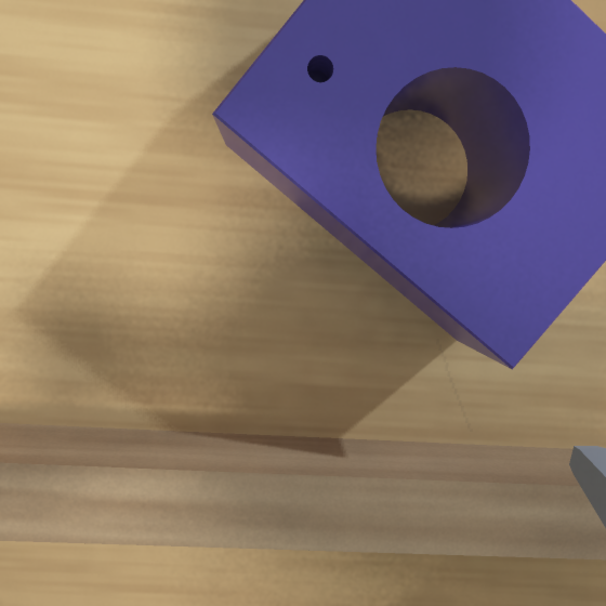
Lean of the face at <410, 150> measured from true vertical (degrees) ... 90 deg
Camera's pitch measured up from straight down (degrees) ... 7 deg
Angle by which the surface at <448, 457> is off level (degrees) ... 90 deg
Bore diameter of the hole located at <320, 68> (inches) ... 0.2 inches
